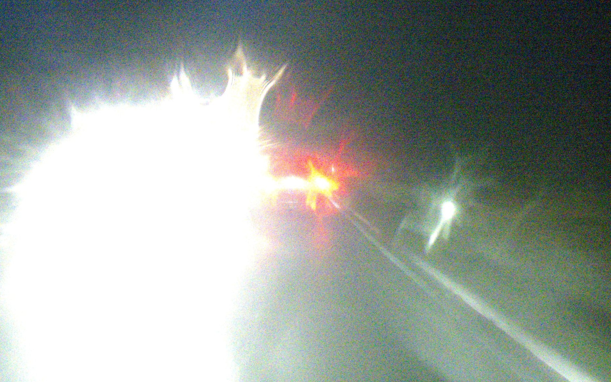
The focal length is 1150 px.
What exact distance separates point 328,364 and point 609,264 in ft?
26.5

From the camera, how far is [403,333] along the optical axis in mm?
10047

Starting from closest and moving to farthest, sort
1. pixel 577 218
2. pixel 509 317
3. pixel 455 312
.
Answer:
pixel 509 317
pixel 455 312
pixel 577 218

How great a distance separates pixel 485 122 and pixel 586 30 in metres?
9.61

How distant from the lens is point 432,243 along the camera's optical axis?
18.9m

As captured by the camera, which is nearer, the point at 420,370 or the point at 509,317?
the point at 420,370

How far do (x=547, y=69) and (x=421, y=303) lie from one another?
69.2ft

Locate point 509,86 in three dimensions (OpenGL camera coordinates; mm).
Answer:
(6284, 3190, -35545)

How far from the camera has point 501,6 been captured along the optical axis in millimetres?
35579

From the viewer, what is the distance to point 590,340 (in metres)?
8.70

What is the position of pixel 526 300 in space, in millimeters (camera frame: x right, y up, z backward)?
(2121, -1039, -11081)

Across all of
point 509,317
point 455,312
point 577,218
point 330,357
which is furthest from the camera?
point 577,218

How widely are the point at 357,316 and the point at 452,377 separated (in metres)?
2.92

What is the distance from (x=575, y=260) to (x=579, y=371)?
817cm

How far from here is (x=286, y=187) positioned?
31102 mm

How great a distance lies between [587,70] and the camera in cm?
2731

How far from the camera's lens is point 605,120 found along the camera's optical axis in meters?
25.6

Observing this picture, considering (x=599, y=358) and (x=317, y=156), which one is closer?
(x=599, y=358)

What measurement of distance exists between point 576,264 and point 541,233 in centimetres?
502

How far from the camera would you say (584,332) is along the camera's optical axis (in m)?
9.05

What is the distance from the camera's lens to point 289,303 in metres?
12.4

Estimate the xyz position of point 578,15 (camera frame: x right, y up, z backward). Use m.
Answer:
(7.48, 4.79, -31.61)

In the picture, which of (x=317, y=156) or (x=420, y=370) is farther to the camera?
(x=317, y=156)
